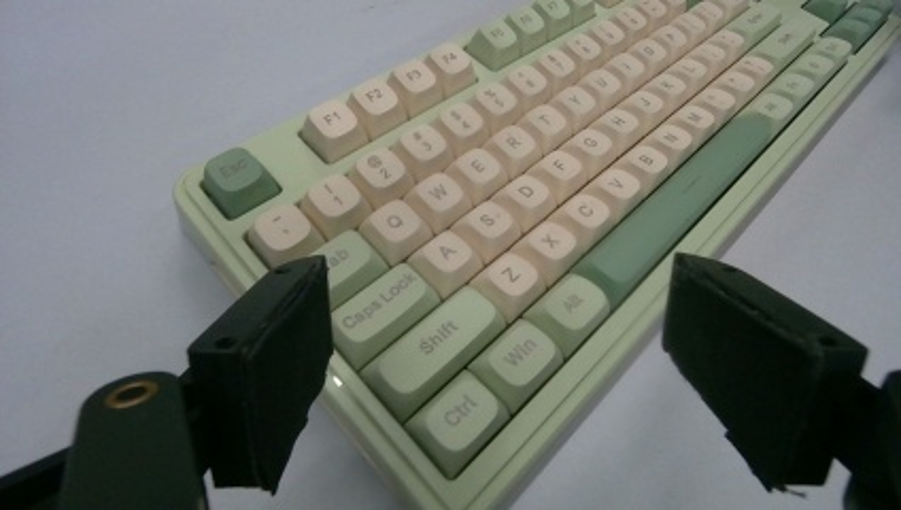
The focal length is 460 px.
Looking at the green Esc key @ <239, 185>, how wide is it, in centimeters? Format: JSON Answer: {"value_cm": 1.8}
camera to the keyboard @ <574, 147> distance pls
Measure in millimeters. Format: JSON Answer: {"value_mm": 174}
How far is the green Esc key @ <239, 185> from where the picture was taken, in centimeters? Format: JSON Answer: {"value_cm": 14.4}
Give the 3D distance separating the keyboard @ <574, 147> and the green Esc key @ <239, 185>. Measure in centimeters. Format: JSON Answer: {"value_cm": 11.9}
